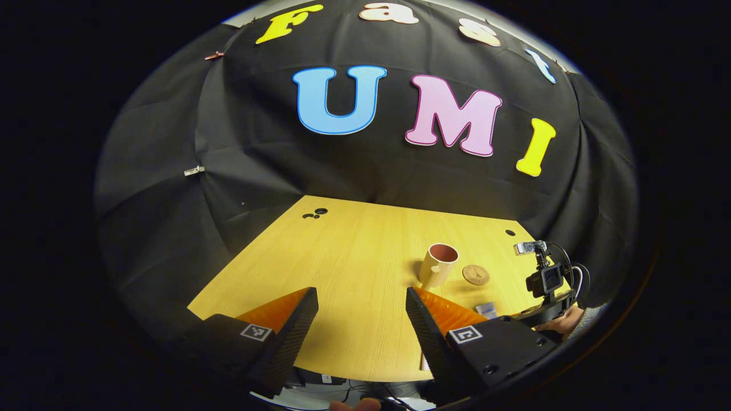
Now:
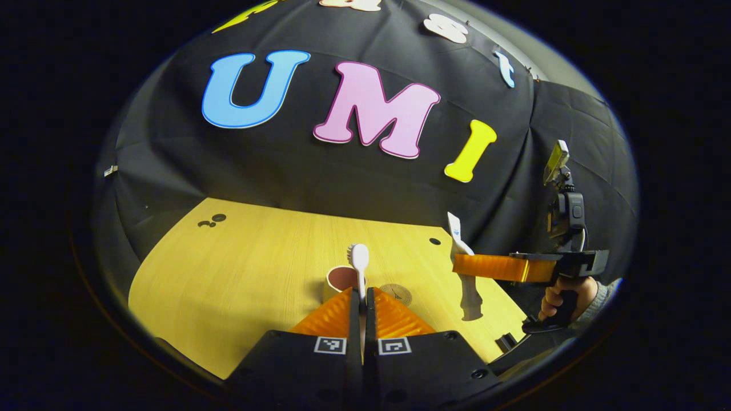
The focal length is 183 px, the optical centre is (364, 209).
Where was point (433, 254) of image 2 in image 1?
[509, 244]
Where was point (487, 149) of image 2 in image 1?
[550, 144]
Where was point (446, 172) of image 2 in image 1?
[518, 167]
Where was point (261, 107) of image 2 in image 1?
[357, 116]
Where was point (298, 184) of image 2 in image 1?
[393, 181]
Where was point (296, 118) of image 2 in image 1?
[387, 125]
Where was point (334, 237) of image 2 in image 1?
[424, 229]
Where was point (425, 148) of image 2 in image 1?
[497, 146]
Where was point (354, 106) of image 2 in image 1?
[435, 114]
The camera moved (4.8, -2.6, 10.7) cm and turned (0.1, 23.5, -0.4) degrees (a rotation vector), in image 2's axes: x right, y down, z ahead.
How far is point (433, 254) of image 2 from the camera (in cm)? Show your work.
Match in image 1: (509, 244)
Lens distortion: too large to triangulate
Estimated depth ≈ 62.2 cm
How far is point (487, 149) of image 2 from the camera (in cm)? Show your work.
Match in image 1: (550, 144)
Lens distortion: too large to triangulate
Estimated depth ≈ 60.9 cm
